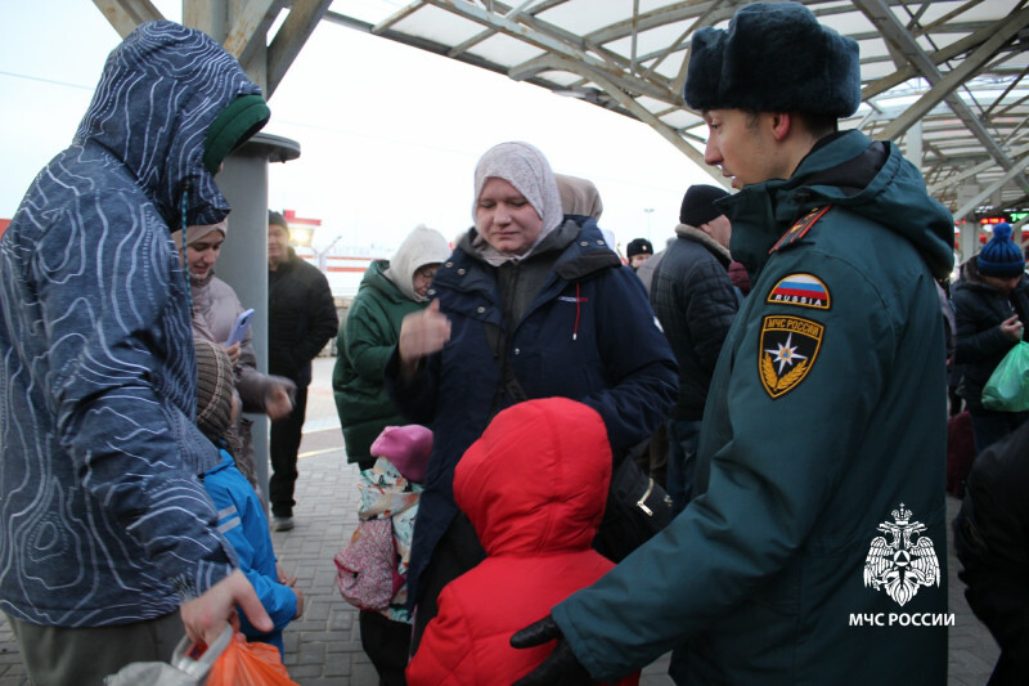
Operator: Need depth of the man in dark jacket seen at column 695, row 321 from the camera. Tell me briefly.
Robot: About 2.88 m.
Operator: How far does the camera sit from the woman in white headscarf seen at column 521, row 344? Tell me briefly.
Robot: Roughly 1.77 m from the viewpoint.
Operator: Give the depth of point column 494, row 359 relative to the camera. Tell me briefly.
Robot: Looks like 1.79 m.
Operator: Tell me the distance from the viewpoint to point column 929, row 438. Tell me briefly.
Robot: Roughly 1.21 m.
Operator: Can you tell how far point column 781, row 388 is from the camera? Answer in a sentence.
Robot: That's 1.15 m.
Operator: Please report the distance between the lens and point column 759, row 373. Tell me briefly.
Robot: 1.17 m from the camera.
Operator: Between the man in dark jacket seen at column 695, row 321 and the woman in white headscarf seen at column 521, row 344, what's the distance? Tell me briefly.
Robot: Straight line: 1.23 m.
